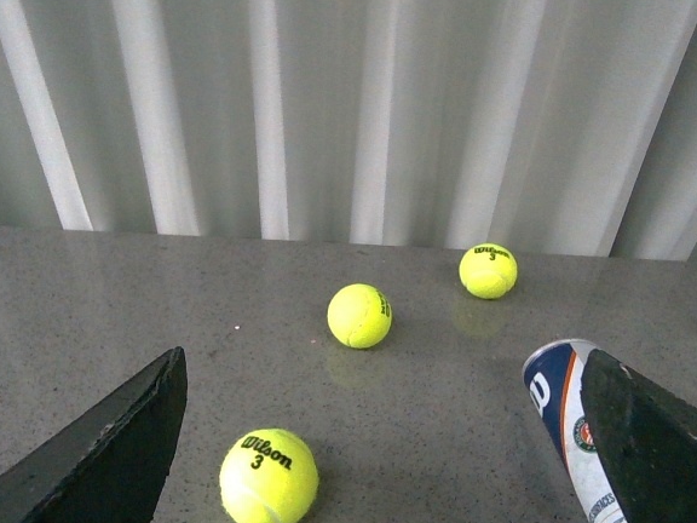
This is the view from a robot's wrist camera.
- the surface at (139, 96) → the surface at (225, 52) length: 12.2 centimeters
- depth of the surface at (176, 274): 61.3 centimeters
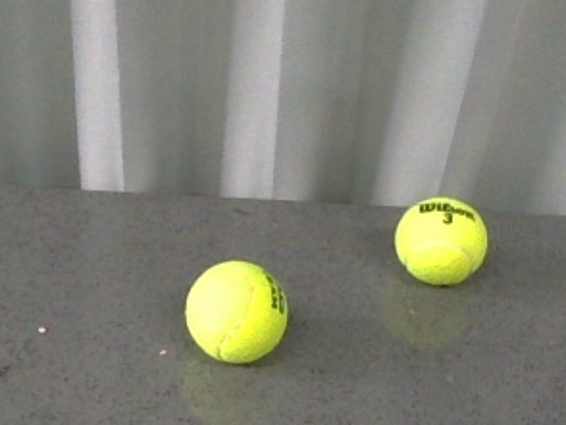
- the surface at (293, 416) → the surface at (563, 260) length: 32.6 centimeters
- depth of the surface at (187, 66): 66.6 centimeters
